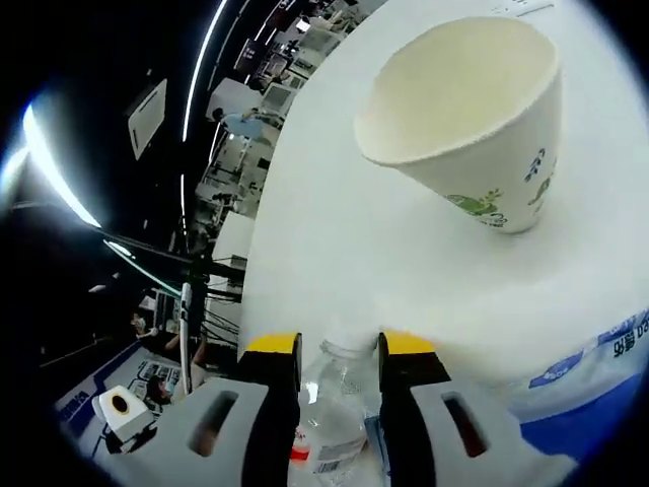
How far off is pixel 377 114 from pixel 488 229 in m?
0.081

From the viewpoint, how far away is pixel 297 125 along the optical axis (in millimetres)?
525

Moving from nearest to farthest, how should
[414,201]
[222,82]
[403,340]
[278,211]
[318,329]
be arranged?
[403,340] < [414,201] < [318,329] < [278,211] < [222,82]

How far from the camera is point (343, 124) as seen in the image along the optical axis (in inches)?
10.95

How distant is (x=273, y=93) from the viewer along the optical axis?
219.8 cm

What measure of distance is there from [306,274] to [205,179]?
564.4 centimetres

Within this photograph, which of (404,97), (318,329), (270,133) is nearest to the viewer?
(404,97)

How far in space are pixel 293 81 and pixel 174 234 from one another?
177.91 inches

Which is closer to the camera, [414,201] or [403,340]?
[403,340]

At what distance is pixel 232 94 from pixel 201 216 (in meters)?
3.291

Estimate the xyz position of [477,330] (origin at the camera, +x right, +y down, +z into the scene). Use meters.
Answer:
(0.071, 0.047, 0.082)

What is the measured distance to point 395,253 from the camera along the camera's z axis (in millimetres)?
144

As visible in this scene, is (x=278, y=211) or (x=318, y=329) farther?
(x=278, y=211)

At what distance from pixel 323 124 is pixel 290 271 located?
0.258 meters

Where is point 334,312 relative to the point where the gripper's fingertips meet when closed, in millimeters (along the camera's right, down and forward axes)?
(-12, 12, 53)

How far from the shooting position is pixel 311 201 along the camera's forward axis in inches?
11.20

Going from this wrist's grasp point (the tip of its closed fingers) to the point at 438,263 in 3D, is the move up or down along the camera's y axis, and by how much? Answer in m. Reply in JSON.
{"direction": "up", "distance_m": 0.040}

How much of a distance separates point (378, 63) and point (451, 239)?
303mm

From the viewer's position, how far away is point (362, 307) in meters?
0.154

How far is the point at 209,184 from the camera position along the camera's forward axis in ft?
15.263

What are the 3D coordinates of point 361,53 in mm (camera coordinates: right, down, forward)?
(55, -387, 325)

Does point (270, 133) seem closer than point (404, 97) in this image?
No

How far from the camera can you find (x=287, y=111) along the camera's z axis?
2492 millimetres

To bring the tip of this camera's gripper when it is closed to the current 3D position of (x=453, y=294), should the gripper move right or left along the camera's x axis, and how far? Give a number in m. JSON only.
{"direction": "right", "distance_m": 0.053}

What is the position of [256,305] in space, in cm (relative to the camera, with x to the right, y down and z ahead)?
(-15.2, 13.3, 37.7)

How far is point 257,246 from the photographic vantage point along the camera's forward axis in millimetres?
480

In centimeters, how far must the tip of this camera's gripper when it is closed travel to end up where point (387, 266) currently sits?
4.7
